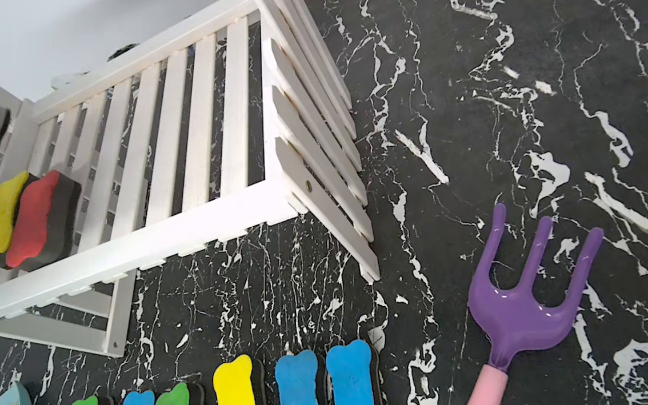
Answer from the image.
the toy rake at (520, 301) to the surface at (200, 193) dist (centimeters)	23.2
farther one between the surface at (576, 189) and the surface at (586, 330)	surface at (576, 189)
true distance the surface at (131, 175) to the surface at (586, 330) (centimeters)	34.5
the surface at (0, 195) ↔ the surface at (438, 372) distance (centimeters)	36.4
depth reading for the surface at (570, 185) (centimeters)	28.5
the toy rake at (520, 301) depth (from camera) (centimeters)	25.7
